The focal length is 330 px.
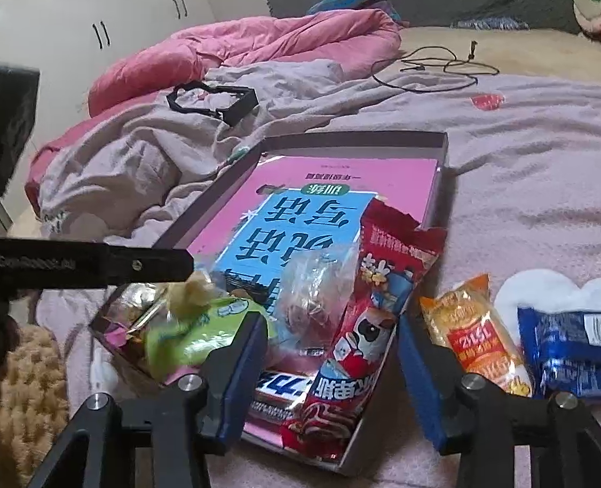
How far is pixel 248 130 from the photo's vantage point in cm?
50.6

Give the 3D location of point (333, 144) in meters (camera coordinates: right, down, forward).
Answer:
(0.037, -0.113, 0.362)

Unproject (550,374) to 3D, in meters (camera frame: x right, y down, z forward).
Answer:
(0.113, 0.063, 0.110)

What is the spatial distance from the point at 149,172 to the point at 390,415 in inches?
16.37

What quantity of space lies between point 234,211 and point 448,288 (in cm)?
22.6

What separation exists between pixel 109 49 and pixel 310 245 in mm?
2481

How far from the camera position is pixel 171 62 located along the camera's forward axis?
72.4 cm

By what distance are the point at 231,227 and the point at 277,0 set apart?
2.423 metres

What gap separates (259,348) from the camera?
108mm

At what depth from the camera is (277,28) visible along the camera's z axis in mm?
914

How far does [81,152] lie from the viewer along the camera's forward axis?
0.384m

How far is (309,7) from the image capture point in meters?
1.867

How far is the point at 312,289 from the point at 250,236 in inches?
5.16

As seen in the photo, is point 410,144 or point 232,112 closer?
point 410,144

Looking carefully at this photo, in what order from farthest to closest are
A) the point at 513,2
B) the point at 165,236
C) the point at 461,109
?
the point at 513,2, the point at 461,109, the point at 165,236

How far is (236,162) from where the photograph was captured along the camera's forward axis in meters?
0.365

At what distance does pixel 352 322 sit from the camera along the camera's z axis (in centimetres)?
12.3

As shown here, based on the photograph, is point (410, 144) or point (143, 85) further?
point (143, 85)

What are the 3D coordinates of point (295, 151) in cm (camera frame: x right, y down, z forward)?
(-0.7, -11.1, 38.5)

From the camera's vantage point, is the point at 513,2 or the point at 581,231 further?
the point at 513,2

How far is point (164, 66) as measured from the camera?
72.1cm

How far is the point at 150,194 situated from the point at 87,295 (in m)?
0.171

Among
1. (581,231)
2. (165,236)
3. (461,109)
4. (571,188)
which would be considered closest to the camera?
(581,231)
